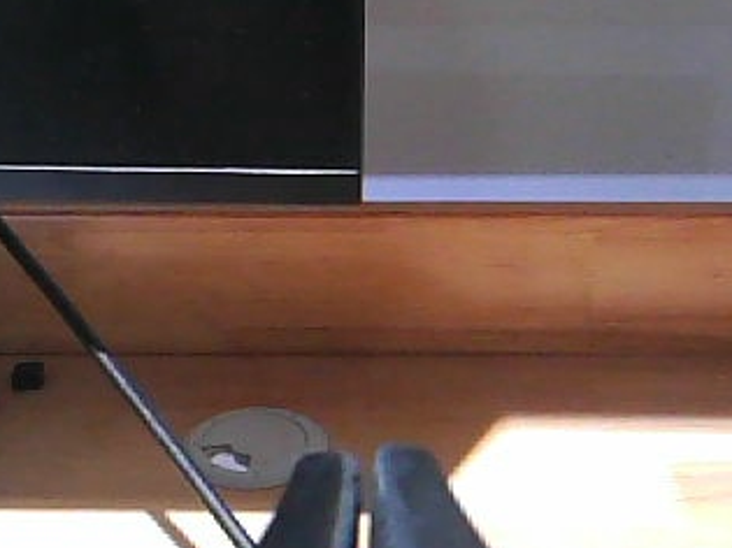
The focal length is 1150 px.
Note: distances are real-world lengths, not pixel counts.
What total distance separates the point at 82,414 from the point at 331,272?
5.49 inches

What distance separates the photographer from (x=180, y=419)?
0.548 m

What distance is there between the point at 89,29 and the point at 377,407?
0.252 metres

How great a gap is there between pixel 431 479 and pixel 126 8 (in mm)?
285

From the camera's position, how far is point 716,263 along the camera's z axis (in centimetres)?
58.1

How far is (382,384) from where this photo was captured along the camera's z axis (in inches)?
22.46

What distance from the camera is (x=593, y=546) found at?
1.500 feet

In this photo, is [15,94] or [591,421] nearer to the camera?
[15,94]

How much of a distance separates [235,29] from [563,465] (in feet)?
0.820

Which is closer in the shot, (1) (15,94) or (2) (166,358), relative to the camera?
(1) (15,94)

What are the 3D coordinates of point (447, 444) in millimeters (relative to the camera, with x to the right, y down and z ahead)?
(37, 77, 521)

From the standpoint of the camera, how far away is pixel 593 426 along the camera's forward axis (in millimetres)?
534

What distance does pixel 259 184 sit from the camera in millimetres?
383

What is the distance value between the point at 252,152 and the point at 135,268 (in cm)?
22.1

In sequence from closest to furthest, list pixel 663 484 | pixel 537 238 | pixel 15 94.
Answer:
pixel 15 94
pixel 663 484
pixel 537 238

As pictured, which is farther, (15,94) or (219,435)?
(219,435)

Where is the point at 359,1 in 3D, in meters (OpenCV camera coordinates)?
(-0.002, -0.086, 0.360)

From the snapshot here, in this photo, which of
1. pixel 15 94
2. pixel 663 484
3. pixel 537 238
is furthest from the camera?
pixel 537 238

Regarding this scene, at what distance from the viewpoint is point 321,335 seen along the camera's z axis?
1.959 feet

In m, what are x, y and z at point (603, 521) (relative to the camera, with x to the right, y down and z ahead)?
(0.096, 0.100, 0.471)

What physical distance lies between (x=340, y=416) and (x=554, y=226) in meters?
0.143

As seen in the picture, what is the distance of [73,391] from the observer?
1.872 ft

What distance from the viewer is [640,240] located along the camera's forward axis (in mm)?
576
